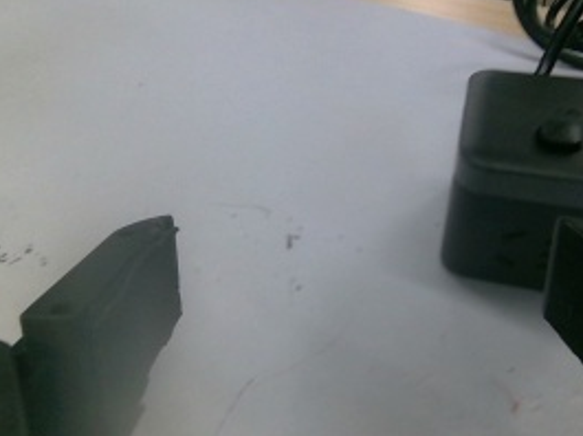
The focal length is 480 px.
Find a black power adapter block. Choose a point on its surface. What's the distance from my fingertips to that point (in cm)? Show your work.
Where the fingertips would meet: pixel (355, 247), depth ~ 11.2 cm
Black power adapter block: pixel (559, 157), depth ~ 14.4 cm
Forward = object depth - fingertip depth = 14.4 - 11.2 = 3.2 cm
Right of the fingertips ~ 6.4 cm
Down from the fingertips ~ -2.5 cm
Distance = sqrt(forward**2 + right**2 + down**2) = sqrt(3.2**2 + 6.4**2 + (-2.5)**2) = 7.6 cm
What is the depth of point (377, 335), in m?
0.169
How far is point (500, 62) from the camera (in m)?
0.293
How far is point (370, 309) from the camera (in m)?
0.177
